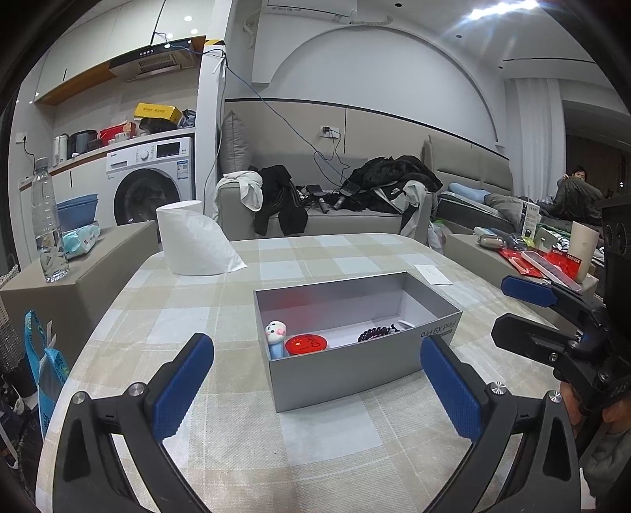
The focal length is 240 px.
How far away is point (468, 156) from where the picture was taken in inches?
81.15

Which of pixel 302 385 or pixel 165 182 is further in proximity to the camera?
pixel 165 182

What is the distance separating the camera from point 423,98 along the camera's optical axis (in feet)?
5.955

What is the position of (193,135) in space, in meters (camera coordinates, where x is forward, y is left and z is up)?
(1.122, 0.705, 0.770)

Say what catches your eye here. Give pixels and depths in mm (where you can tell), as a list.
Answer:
- toilet paper roll (189, 237): 367 mm
- white card (431, 274): 423 mm
- round red badge (305, 344): 231 mm
- water bottle (47, 221)
- person (575, 190)
- dark coiled band (372, 333)

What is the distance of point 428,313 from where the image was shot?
0.805ft

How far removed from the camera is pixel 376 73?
1.633 meters

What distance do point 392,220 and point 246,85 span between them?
1.509 meters

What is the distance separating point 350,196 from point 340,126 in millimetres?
831

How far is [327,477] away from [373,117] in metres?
2.282

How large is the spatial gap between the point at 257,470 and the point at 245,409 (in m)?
0.057

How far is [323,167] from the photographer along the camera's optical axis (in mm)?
1773

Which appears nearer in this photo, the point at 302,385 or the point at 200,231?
the point at 302,385

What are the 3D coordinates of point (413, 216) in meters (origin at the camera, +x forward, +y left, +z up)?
(1.420, -0.622, 0.331)

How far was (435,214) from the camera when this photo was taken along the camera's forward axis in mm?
2061

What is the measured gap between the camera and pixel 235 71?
130.9 centimetres

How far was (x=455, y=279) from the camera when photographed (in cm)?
40.3
